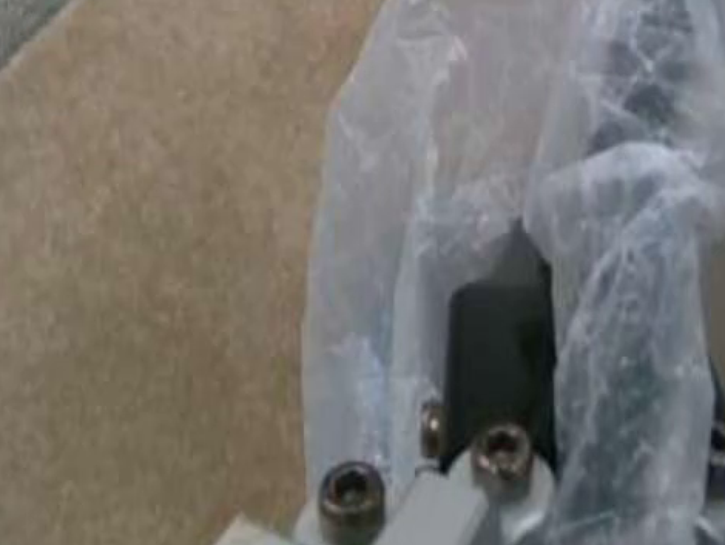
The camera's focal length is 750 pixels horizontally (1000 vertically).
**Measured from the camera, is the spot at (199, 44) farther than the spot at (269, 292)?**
Yes

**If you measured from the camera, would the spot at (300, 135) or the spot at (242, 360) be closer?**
The spot at (242, 360)

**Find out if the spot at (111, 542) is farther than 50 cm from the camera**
No

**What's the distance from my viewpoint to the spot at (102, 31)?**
56.0 cm

